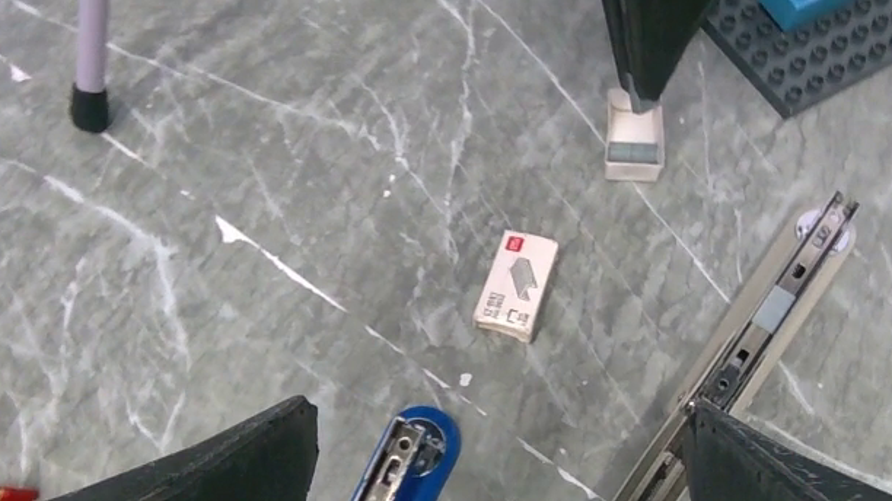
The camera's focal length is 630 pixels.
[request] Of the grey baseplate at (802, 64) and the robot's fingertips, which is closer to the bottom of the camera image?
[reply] the robot's fingertips
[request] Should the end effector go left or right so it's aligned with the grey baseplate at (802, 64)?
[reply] right
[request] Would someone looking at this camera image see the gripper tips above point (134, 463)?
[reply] yes
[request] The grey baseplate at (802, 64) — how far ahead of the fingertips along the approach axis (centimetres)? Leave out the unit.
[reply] 28.5
